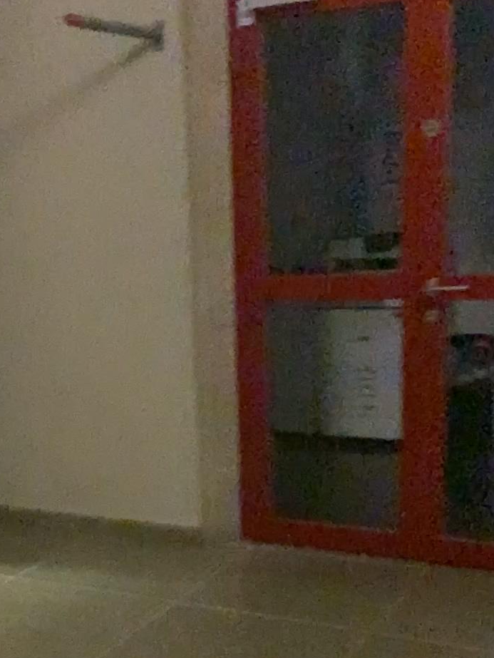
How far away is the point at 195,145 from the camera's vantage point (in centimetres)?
454

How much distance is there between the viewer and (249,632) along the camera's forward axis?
12.2ft

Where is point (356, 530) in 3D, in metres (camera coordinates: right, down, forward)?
(0.44, 0.81, 4.57)

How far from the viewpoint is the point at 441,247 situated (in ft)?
14.5

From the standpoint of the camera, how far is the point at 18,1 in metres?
4.79

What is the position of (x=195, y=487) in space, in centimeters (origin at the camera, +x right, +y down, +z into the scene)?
(-21, 67, 477)

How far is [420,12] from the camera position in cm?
422

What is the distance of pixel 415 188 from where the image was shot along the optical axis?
4276 millimetres

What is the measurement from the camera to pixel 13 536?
479 cm

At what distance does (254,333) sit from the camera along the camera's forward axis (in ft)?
15.5

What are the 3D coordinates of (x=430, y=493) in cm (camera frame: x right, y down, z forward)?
(70, 63, 440)

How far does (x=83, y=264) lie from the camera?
190 inches
